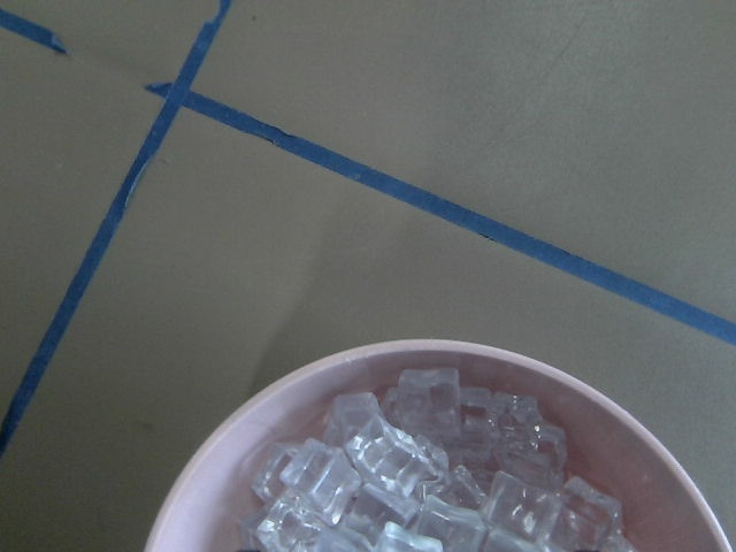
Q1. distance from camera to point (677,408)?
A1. Point (677,408) sits about 10.4 in away.

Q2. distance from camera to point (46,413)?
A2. Point (46,413) sits about 11.4 in away.

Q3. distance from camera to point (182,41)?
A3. Point (182,41) sits about 12.0 in away.

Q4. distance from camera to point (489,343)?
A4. Point (489,343) sits about 10.8 in away.

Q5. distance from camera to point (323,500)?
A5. Point (323,500) sits about 8.3 in away.

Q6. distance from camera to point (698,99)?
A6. Point (698,99) sits about 11.0 in away.

